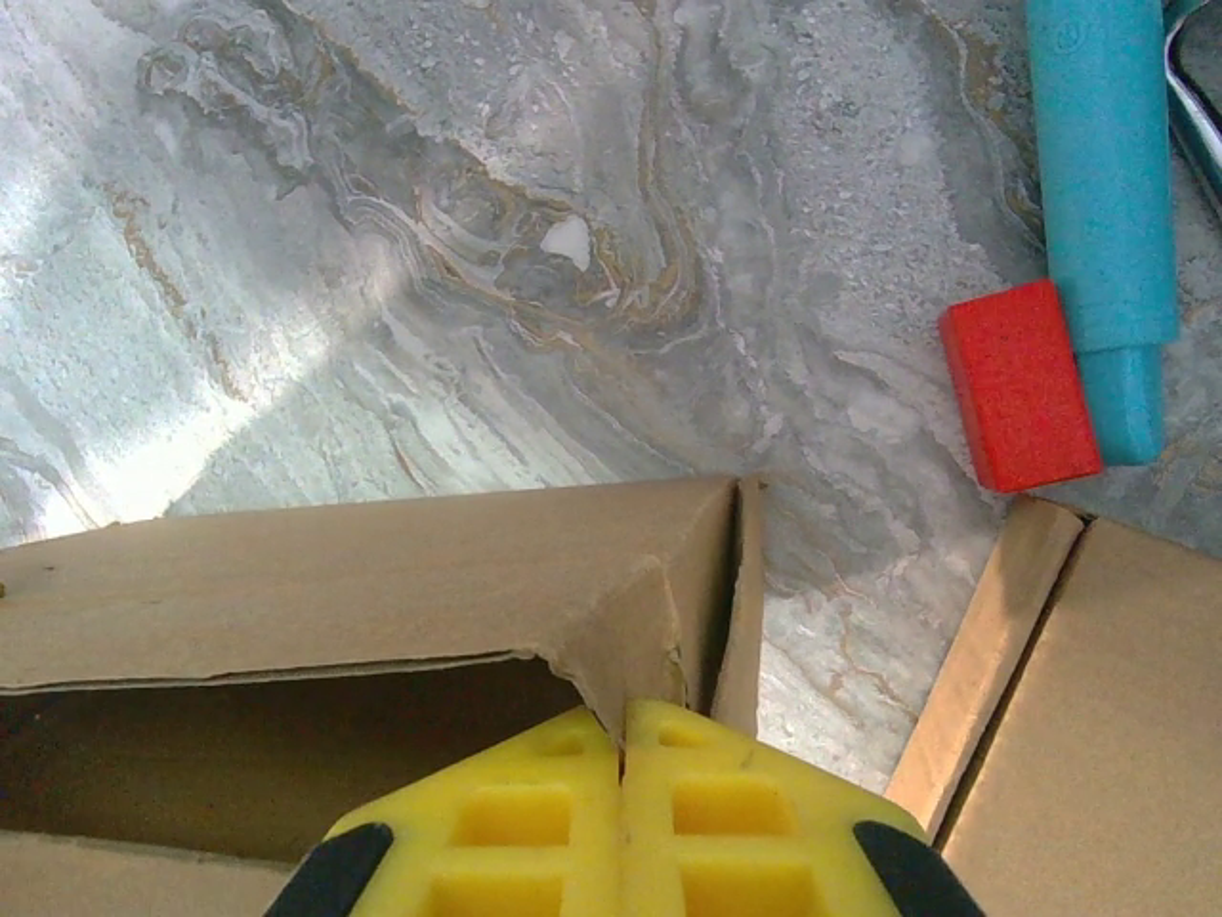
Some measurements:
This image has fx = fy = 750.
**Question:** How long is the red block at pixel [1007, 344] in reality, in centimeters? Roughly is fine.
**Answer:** 6 centimeters.

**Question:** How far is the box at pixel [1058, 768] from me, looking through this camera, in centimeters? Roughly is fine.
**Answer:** 20 centimeters.

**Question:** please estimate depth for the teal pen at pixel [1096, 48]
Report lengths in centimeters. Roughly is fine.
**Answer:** 21 centimeters.

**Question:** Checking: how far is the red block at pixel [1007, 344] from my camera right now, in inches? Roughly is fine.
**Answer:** 9 inches.

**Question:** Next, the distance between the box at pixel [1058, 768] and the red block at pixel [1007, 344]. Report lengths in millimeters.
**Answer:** 121 millimeters.

